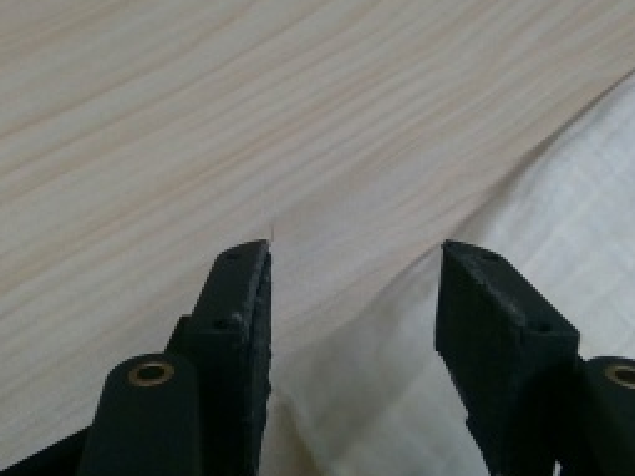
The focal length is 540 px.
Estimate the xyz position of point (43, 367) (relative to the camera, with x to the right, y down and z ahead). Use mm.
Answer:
(-71, 34, 139)

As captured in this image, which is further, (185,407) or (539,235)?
(539,235)

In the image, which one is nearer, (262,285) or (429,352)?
(262,285)

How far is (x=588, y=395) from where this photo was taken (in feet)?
0.217

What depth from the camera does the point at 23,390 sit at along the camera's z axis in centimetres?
13.6

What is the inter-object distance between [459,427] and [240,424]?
77 millimetres

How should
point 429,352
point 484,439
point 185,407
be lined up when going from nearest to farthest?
point 185,407 → point 484,439 → point 429,352

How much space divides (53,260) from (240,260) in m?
0.086

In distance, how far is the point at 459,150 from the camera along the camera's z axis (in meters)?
0.175

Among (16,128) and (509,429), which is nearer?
(509,429)

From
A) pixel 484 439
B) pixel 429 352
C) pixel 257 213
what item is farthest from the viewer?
pixel 257 213

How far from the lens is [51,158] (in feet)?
0.564

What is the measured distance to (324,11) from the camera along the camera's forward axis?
0.208 metres

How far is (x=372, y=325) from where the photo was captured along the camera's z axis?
0.478 feet

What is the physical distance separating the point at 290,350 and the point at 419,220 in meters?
0.055

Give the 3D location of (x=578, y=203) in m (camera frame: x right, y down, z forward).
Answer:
(0.079, -0.011, 0.165)

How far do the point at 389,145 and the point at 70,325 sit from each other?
10.9 centimetres

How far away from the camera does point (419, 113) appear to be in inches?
7.20

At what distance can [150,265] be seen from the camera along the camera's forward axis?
0.154 meters

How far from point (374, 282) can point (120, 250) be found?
0.074 m

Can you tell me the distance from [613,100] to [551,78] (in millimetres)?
22

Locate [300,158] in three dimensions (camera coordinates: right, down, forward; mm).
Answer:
(-6, -25, 173)

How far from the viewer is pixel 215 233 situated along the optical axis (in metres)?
0.159
